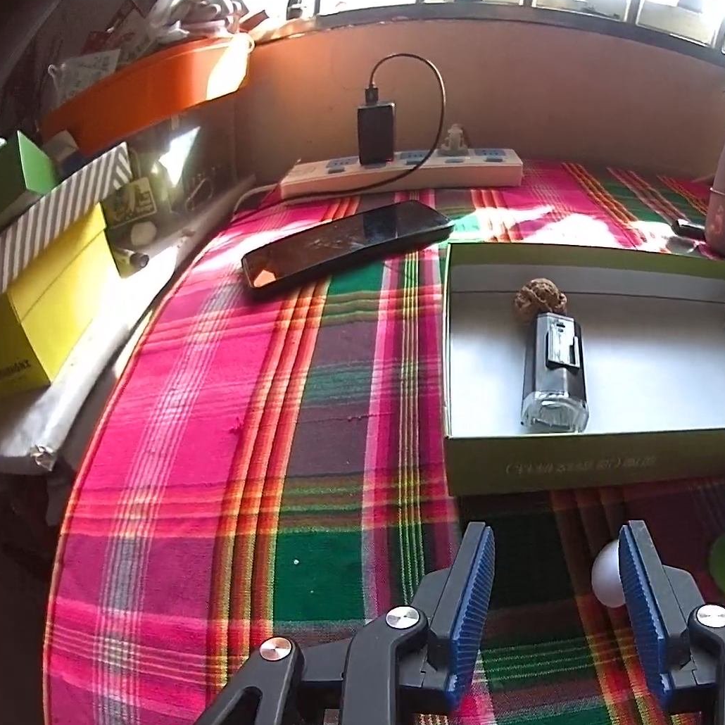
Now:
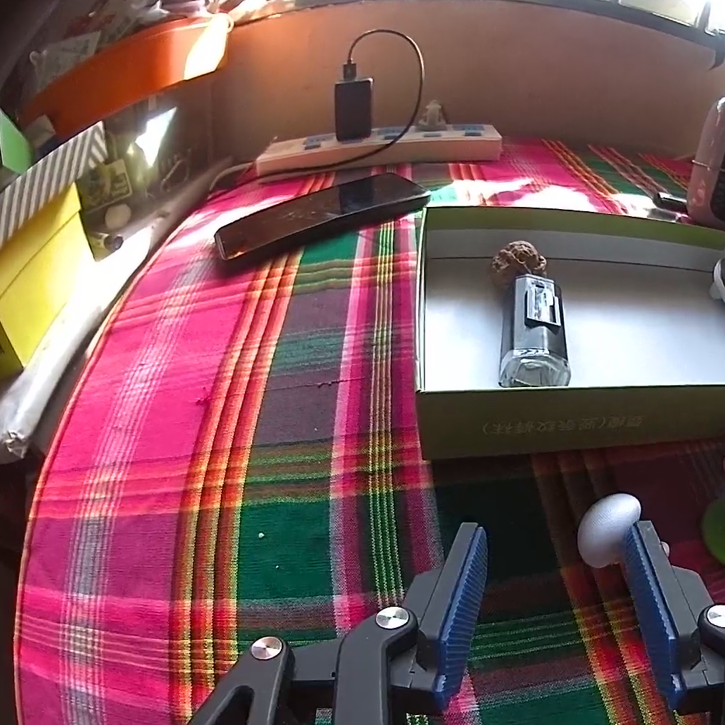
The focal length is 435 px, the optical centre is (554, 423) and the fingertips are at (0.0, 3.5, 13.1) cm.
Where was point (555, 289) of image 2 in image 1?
[574, 329]
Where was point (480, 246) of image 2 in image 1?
[503, 280]
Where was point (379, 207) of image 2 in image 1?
[403, 237]
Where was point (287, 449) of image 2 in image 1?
[320, 481]
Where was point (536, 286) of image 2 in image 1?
[556, 326]
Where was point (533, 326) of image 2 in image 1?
[553, 368]
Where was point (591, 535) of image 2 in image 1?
[605, 570]
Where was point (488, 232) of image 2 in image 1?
[511, 267]
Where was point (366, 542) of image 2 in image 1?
[396, 571]
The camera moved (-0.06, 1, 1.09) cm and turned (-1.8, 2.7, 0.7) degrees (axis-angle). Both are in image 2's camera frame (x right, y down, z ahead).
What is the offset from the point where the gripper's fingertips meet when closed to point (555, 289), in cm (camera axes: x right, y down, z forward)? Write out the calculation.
In image 1: (574, 329)
Lens distortion: too large to triangulate
Depth ≈ 20.5 cm
Right of the camera ≈ 0.0 cm
Down from the camera ≈ -6.5 cm
Offset = (right, down, depth) − fingertips = (0.0, -6.5, 20.5) − (0.0, 3.5, 13.1) = (0.0, -10.0, 7.4) cm
Between the fingers? no
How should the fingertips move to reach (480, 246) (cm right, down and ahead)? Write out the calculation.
In image 1: (503, 280)
Lens distortion: too large to triangulate
Depth ≈ 23.7 cm
Right of the camera ≈ -4.3 cm
Down from the camera ≈ -10.4 cm
Offset = (right, down, depth) − fingertips = (-4.3, -10.4, 23.7) − (0.0, 3.5, 13.1) = (-4.3, -13.9, 10.6) cm
Between the fingers? no
